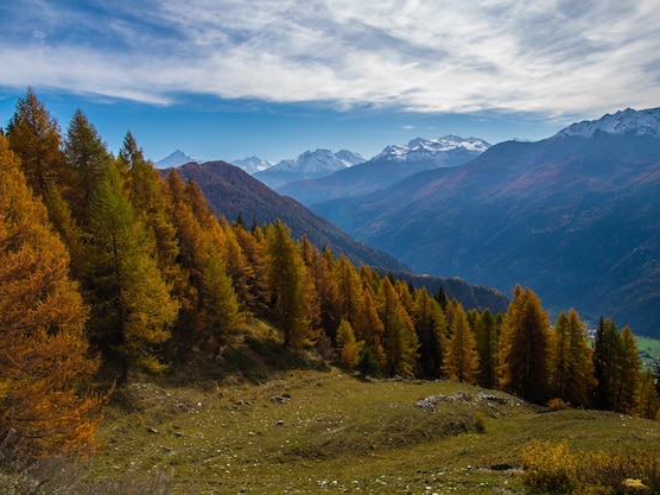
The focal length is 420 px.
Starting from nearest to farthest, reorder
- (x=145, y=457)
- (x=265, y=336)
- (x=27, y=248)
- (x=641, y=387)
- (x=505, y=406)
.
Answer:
(x=27, y=248), (x=145, y=457), (x=505, y=406), (x=265, y=336), (x=641, y=387)

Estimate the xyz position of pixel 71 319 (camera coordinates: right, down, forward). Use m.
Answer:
(-10.33, 2.91, 16.66)

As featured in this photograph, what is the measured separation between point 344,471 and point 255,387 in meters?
16.9

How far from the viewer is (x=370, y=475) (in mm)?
17896

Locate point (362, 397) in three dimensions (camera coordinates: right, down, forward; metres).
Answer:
(2.71, 12.45, 34.73)

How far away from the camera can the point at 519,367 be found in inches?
2013

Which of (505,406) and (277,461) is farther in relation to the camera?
(505,406)

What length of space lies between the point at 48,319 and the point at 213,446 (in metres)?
11.5

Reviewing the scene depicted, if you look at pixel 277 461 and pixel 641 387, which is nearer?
pixel 277 461

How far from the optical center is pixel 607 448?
59.7ft

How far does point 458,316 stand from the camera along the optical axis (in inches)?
2271

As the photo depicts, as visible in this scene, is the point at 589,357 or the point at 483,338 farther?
the point at 483,338

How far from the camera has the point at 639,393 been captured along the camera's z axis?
52714mm

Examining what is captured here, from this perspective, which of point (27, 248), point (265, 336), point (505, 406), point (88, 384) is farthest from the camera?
point (265, 336)

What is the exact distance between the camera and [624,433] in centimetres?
2230

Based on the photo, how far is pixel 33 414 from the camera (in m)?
12.5

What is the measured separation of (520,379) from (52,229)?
5118 cm

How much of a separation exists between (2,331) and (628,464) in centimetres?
1956

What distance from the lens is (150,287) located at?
1044 inches

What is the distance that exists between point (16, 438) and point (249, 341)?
31.7m

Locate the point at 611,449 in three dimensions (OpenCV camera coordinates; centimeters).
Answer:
(1198, 858, 1781)

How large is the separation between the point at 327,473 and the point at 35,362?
12.8m

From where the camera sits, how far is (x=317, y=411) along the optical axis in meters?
29.7
